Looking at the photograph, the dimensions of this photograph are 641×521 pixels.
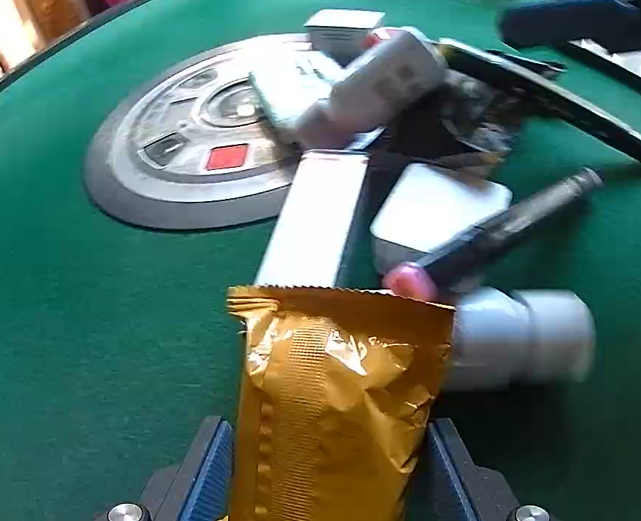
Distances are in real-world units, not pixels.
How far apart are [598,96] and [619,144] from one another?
8.2cm

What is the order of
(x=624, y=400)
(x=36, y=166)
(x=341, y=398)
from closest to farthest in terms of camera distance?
1. (x=341, y=398)
2. (x=624, y=400)
3. (x=36, y=166)

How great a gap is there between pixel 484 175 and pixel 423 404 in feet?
0.406

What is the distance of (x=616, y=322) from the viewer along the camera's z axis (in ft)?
0.519

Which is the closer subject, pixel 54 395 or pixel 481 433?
pixel 481 433

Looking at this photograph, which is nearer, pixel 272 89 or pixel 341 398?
pixel 341 398

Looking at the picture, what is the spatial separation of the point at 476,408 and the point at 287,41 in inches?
12.69

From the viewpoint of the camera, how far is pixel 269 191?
22.6 centimetres

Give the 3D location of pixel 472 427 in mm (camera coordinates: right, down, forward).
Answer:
(52, 55, 141)

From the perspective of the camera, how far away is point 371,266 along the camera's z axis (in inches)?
7.41

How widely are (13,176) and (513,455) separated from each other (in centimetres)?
36.7

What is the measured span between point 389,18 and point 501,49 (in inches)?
4.23

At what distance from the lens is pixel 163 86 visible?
330 mm

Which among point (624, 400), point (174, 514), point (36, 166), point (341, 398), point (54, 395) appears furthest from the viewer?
point (36, 166)

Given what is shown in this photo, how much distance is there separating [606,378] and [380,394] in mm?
102

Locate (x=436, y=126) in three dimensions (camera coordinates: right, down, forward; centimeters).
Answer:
(5.3, -6.3, 20.1)

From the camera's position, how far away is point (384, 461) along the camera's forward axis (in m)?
0.101

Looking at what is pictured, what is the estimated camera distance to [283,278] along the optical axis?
0.155 m

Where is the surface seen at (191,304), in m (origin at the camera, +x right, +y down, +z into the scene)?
(-0.055, 0.018, 0.189)

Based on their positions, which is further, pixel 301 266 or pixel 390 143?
pixel 390 143

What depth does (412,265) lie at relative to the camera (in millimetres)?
132

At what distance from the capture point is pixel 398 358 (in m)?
0.109

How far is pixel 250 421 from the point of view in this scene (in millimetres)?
112
